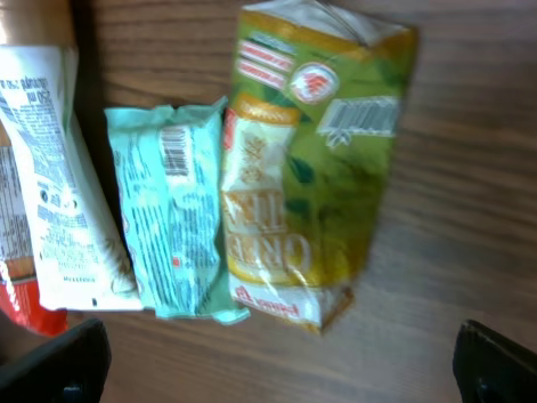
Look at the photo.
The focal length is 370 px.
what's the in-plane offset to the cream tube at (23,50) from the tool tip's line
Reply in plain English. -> 0.122 metres to the left and 0.065 metres up to line up with the cream tube at (23,50).
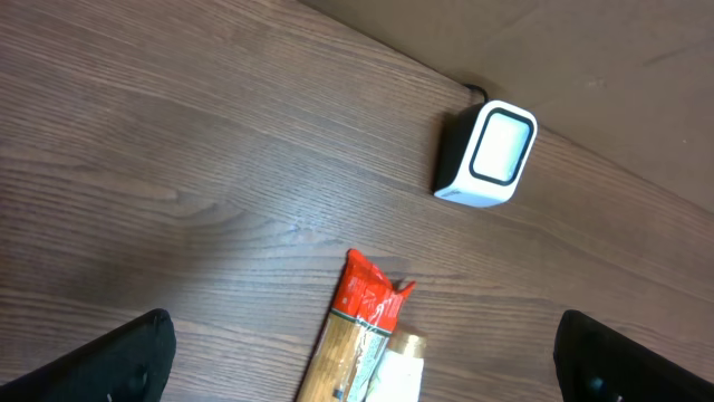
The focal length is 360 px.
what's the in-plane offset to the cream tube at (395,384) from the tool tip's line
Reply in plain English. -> 0.042 metres to the right and 0.287 metres down to line up with the cream tube at (395,384).
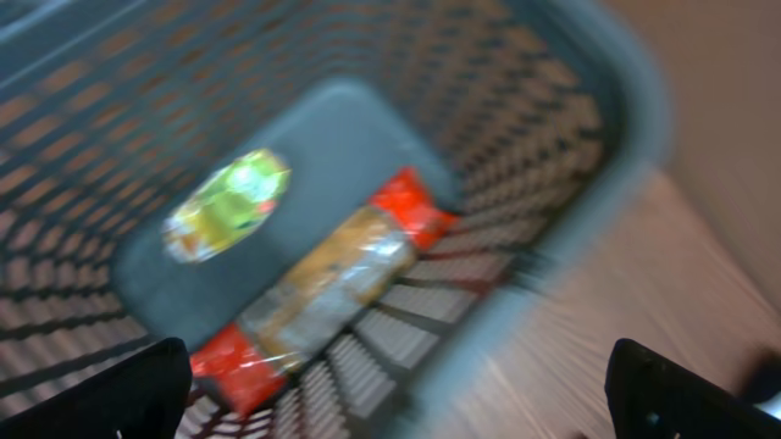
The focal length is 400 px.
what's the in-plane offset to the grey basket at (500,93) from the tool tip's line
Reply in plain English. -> 0.094 metres to the right and 0.021 metres up to line up with the grey basket at (500,93).
